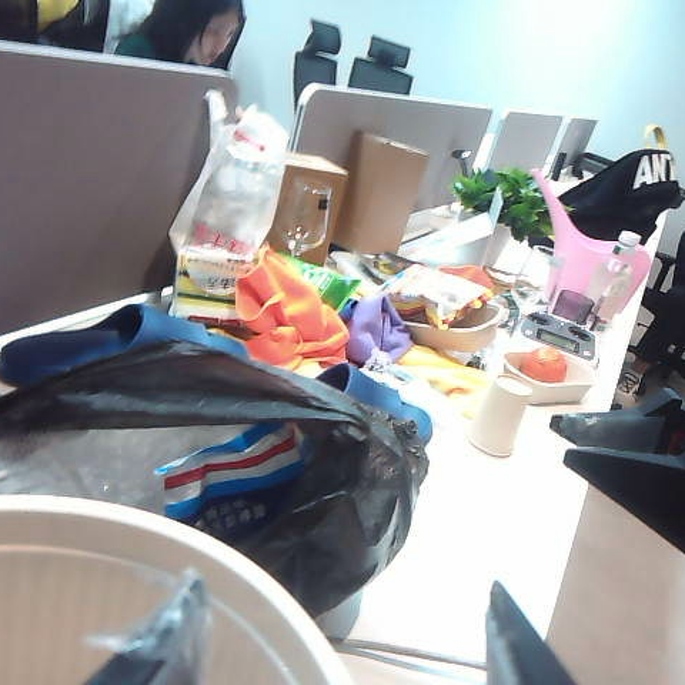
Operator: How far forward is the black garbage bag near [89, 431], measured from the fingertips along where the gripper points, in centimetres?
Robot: 26.3
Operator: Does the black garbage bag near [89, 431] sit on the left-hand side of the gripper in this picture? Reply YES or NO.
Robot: YES
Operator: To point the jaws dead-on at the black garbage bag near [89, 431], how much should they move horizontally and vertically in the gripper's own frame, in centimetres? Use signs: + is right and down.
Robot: [-19.2, 16.5]
